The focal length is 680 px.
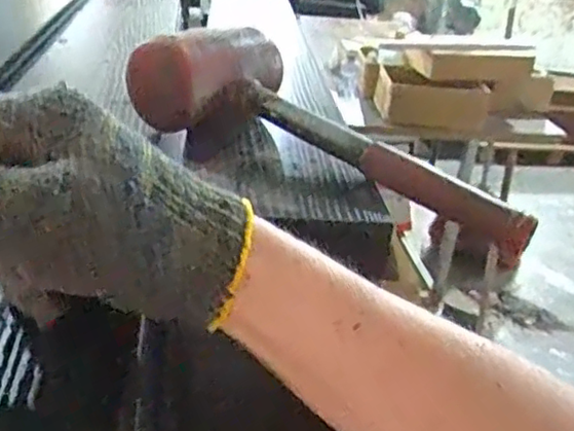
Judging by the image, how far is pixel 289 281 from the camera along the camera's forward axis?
26.2 cm

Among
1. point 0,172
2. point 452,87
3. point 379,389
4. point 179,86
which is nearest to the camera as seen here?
point 0,172

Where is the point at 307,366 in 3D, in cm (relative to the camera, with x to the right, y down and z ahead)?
(0.8, 5.9, 26.5)

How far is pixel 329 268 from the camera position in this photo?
0.266 meters

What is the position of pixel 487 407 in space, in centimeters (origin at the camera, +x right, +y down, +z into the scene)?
(7.8, 7.5, 26.5)

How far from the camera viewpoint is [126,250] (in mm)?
229

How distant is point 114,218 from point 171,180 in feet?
0.099

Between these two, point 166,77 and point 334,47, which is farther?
point 334,47

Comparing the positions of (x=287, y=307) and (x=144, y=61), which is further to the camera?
(x=144, y=61)

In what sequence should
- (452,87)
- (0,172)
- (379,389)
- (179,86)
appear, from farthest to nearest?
(452,87) > (179,86) > (379,389) > (0,172)

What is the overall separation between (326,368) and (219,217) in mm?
72

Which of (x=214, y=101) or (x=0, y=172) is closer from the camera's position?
(x=0, y=172)

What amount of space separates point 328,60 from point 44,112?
2.754 meters

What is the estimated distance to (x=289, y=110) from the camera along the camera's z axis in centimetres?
44.4

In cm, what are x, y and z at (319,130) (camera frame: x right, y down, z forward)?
(2.1, -5.5, 43.4)

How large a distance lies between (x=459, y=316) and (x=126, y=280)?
2768 millimetres

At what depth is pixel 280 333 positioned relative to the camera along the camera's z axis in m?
0.263

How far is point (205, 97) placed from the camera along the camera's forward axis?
44.3 centimetres

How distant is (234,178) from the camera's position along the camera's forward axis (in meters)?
0.404

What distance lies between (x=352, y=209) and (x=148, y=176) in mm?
169

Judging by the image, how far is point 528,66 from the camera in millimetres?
2730

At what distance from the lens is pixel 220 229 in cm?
25.0

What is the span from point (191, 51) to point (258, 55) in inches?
2.24
